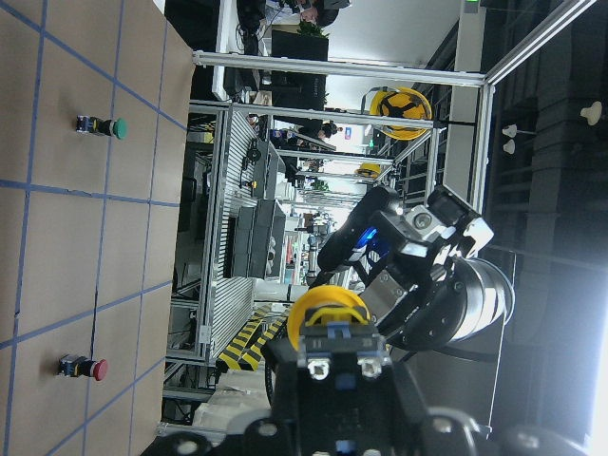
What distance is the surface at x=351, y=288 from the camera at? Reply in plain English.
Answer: Its depth is about 32.4cm.
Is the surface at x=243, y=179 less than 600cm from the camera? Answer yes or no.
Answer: yes
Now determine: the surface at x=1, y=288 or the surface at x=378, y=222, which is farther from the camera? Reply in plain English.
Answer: The surface at x=1, y=288 is the more distant one.
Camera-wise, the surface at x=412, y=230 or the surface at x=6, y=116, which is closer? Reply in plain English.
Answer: Going with the surface at x=412, y=230.
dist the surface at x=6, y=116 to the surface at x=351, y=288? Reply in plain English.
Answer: It's about 57.5cm.
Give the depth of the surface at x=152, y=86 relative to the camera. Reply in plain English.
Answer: Its depth is about 109.4cm.
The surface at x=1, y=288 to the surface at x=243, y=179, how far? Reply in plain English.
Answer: Straight line: 174.4cm.
